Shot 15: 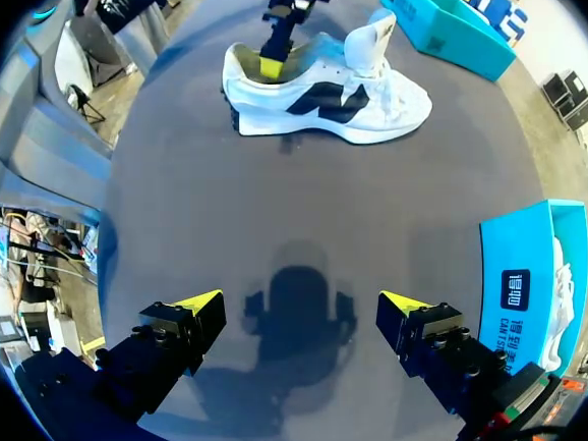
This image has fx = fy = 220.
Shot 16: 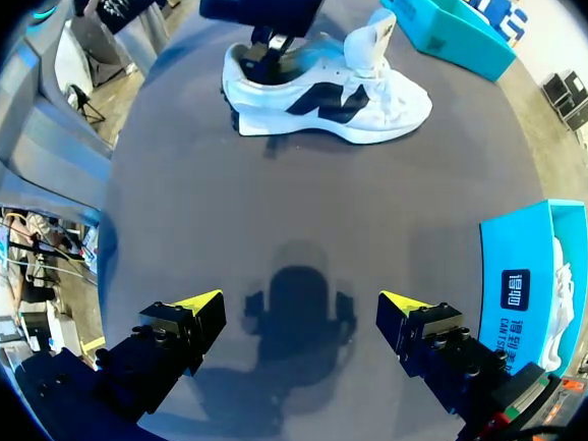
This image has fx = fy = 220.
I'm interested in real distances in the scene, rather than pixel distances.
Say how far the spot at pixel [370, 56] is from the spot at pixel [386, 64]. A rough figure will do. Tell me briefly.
I'd say 46 millimeters.
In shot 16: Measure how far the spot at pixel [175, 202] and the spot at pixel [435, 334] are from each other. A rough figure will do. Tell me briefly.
I'd say 310 millimeters.
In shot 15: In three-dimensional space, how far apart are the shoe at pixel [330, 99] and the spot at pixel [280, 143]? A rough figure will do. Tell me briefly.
I'd say 94 millimeters.
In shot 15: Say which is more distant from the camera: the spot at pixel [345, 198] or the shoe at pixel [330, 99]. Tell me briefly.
The spot at pixel [345, 198] is more distant.
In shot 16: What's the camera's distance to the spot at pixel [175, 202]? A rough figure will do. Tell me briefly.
It's about 267 millimeters away.
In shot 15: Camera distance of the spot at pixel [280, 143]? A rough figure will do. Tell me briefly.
The camera is 277 millimeters from the spot at pixel [280, 143].
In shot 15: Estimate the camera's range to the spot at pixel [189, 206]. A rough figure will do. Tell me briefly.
It's 265 millimeters away.
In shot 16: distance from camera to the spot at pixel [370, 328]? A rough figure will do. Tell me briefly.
The spot at pixel [370, 328] sits about 228 millimeters away.
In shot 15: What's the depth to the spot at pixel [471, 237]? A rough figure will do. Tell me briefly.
That's 241 millimeters.
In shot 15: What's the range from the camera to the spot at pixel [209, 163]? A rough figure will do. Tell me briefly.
The camera is 276 millimeters from the spot at pixel [209, 163].
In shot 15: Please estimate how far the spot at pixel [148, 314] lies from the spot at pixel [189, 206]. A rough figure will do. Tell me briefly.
Around 219 millimeters, point to point.
